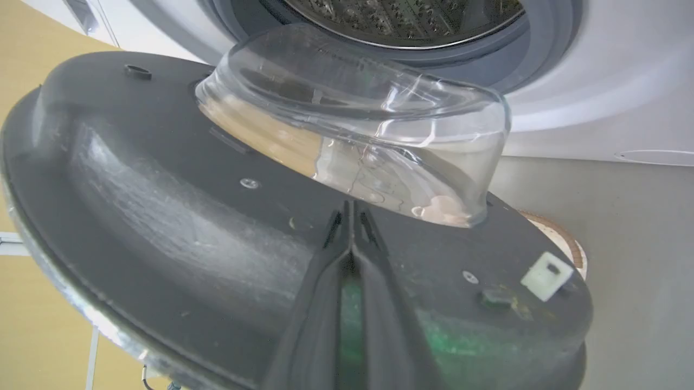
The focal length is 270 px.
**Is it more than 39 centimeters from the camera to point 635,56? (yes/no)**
no

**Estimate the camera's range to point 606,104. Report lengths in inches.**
I'd say 9.7 inches.

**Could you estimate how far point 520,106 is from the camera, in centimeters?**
Roughly 31.2 centimeters.

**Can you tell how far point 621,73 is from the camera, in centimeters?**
Approximately 20.4 centimeters.

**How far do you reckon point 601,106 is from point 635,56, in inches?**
I get 3.2 inches.

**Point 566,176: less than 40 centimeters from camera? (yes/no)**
no

